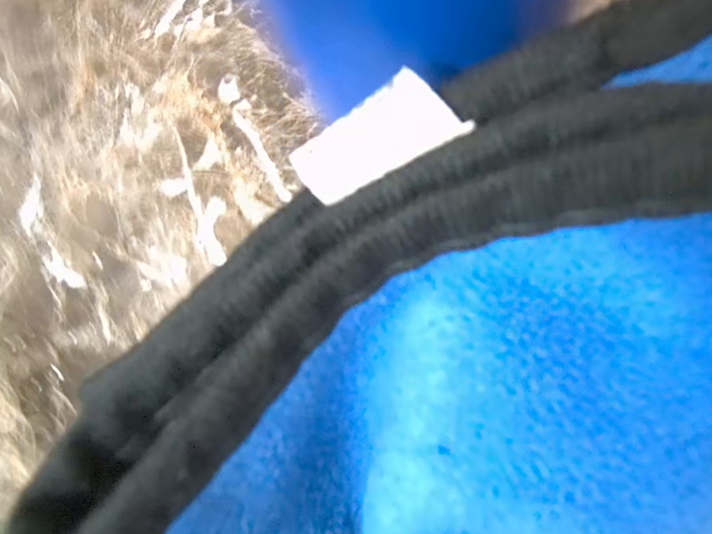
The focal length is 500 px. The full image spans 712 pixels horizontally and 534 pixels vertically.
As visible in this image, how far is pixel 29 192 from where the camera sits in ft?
1.016

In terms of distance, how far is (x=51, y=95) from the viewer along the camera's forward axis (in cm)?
32.7

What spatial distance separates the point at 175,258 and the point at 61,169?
0.100 meters

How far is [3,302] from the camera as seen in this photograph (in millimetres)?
293

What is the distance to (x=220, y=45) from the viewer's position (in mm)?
292

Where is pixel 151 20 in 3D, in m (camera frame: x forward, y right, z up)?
(0.317, -0.118, 0.135)

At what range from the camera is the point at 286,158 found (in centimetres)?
25.6

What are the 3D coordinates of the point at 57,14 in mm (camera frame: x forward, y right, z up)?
(347, -186, 149)

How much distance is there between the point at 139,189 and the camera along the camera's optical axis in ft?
0.925

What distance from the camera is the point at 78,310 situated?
0.898ft

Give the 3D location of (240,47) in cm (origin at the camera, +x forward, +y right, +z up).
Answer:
(28.7, -6.0, 11.1)

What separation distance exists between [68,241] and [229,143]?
4.00 inches

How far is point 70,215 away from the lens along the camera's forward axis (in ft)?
0.965

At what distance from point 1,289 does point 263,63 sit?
182 mm

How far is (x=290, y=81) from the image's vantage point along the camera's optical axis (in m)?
0.269
